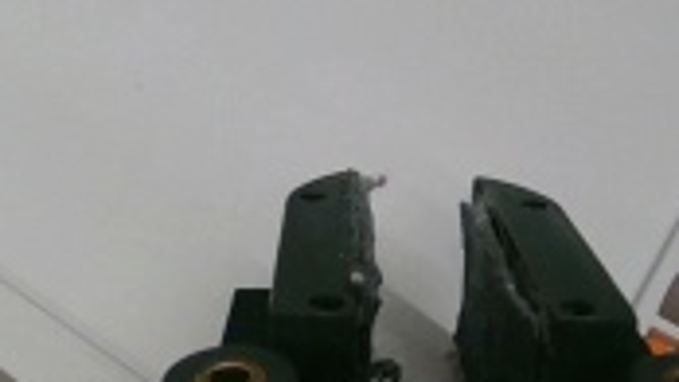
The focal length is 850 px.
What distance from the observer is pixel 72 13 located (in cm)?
15.9

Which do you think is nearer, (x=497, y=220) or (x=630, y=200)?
(x=497, y=220)

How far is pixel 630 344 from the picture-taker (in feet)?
0.234

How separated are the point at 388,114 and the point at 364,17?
0.089 ft

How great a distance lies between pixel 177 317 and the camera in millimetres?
117

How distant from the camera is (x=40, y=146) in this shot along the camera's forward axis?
136mm

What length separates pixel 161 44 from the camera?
0.156m

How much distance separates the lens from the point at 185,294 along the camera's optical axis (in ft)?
0.394

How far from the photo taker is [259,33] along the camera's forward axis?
16.0 centimetres

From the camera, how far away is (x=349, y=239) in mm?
85

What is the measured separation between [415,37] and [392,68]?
1.1 centimetres

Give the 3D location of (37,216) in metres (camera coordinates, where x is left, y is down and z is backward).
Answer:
(0.045, 0.004, -0.127)

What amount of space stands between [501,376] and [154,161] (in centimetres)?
7.4

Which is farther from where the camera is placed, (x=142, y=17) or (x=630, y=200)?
(x=142, y=17)

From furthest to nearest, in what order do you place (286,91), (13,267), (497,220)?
(286,91)
(13,267)
(497,220)

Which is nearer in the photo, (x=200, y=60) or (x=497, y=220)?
(x=497, y=220)

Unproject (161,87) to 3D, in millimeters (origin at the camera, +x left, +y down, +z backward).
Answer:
(31, -18, -148)

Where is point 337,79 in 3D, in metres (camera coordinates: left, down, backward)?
(0.000, -0.020, -0.153)

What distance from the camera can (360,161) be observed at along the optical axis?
0.140m

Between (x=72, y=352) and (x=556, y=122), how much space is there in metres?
0.089

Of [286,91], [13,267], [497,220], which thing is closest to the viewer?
[497,220]

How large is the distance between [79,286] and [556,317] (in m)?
0.073

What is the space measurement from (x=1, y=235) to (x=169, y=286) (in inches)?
1.04
